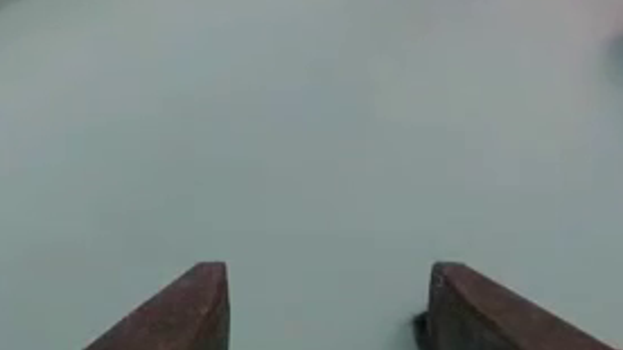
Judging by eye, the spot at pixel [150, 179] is 11.9 in from the camera.
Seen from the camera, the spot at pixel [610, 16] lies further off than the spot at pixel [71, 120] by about 6.5 in.
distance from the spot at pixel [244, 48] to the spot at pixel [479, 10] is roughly 6.0 in
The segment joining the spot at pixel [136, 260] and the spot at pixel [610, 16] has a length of 13.5 in.
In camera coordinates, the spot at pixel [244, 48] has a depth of 14.0 in.
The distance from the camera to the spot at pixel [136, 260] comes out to 11.2 in.
